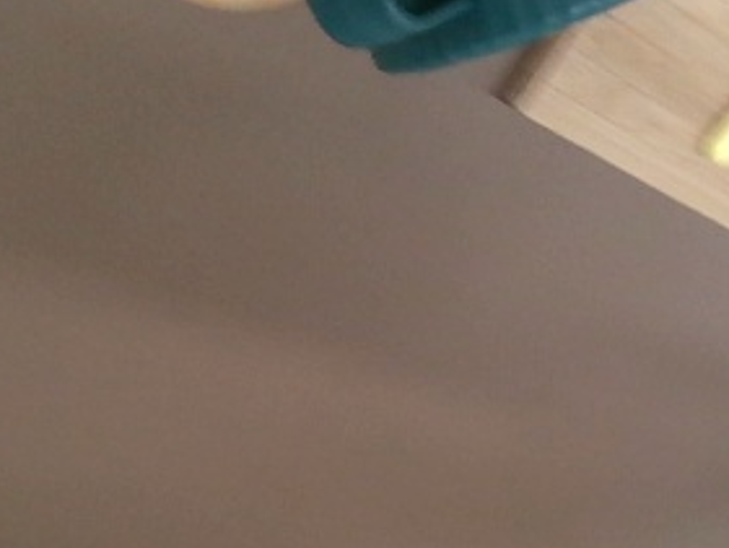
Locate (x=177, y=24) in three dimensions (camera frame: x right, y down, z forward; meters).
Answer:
(-0.085, -0.113, 0.485)

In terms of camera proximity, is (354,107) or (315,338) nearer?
(354,107)

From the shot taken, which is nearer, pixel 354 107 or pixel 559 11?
pixel 559 11

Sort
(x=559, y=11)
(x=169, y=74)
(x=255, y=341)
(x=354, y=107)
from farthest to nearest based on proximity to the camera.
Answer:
(x=255, y=341) → (x=354, y=107) → (x=169, y=74) → (x=559, y=11)

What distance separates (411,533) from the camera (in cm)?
71.9

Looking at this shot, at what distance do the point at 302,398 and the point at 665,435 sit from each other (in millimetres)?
292

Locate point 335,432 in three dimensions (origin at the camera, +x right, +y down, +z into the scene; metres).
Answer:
(-0.018, 0.103, 0.647)

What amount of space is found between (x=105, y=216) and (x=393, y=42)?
32.8 cm

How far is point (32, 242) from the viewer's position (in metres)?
0.523

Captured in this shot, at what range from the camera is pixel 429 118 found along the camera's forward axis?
21.48 inches

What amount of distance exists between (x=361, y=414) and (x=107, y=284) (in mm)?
186

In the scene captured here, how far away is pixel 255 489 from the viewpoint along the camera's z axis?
0.655 metres

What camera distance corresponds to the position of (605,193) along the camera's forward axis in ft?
1.979

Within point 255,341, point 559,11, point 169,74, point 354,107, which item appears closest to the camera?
point 559,11

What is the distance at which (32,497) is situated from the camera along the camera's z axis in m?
0.607

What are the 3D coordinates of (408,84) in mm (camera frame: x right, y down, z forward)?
(24, -96, 531)

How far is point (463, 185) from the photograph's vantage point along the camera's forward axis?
22.55 inches

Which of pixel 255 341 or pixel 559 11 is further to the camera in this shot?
pixel 255 341

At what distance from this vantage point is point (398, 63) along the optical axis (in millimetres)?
234

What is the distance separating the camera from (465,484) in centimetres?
70.7

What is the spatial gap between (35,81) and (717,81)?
0.357 meters

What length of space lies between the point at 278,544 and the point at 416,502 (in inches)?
3.96

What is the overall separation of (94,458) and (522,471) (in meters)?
0.300
